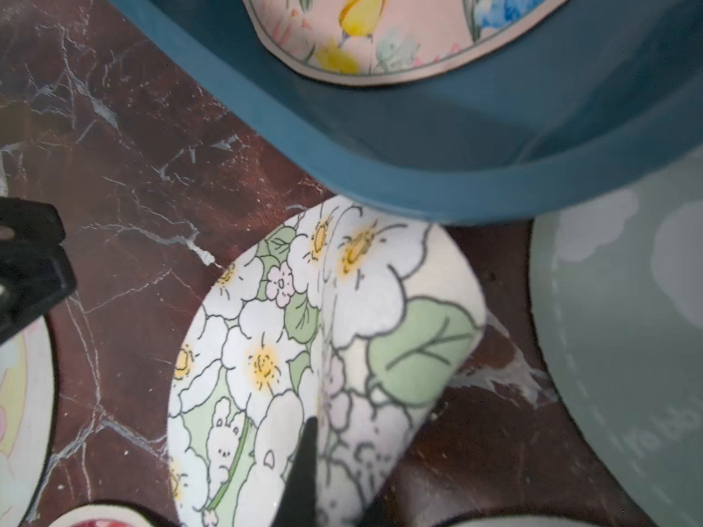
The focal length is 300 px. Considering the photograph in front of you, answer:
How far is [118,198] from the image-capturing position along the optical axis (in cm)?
17.4

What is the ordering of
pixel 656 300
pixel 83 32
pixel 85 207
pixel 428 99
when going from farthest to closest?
pixel 83 32 → pixel 85 207 → pixel 428 99 → pixel 656 300

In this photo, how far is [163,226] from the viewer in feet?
0.533

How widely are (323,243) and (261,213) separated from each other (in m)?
0.041

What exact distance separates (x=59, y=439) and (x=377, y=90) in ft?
0.814

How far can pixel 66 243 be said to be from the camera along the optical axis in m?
0.182

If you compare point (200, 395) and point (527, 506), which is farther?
point (200, 395)

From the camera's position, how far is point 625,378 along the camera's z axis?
10.4 cm

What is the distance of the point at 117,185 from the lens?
0.176 m

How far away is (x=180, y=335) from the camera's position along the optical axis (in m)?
0.152

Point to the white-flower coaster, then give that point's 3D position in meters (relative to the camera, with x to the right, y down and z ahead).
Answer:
(277, 343), at (-0.033, 0.033, 0.131)

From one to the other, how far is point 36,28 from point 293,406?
33.6 cm

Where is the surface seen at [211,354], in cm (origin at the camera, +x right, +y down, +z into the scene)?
(-6.8, 4.1, 14.3)

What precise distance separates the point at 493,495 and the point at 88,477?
201 mm

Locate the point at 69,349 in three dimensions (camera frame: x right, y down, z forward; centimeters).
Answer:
(-17.0, 4.9, 17.1)

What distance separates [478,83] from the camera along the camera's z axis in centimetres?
12.2

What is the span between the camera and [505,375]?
0.114 m

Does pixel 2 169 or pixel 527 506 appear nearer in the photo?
pixel 527 506
